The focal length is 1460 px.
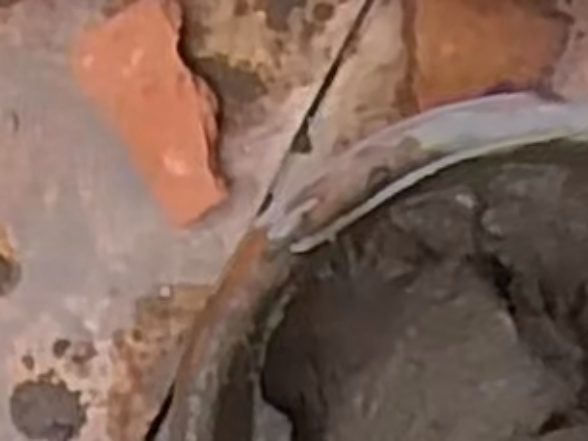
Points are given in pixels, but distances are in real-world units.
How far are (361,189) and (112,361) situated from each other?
214 mm

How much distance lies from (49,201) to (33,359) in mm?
78

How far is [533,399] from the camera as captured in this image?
460 millimetres

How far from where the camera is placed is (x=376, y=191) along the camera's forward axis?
21.46 inches

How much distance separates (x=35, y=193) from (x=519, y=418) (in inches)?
12.80

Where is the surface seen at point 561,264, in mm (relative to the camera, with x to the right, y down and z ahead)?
(104, 17, 579)

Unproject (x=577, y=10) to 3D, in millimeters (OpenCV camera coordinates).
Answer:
(134, -100, 709)

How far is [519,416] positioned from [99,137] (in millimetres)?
314

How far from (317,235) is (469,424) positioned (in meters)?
0.11

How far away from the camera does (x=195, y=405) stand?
1.797ft

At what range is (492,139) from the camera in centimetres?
55.1

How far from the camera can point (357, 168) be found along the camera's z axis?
547 mm

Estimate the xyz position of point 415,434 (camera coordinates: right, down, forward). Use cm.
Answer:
(3.8, 6.7, 45.9)

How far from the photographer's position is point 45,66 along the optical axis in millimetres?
706

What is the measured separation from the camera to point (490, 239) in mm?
588

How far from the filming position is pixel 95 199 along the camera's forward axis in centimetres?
70.6

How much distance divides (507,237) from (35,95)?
0.25m

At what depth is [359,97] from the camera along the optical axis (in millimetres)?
709
